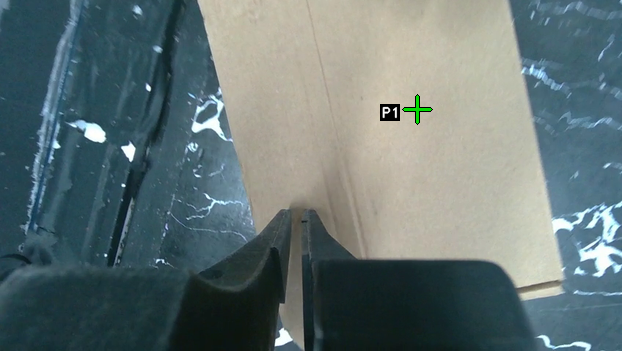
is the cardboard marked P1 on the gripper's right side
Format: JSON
{"answer": true}
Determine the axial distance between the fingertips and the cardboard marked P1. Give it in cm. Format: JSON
{"answer_cm": 3.6}
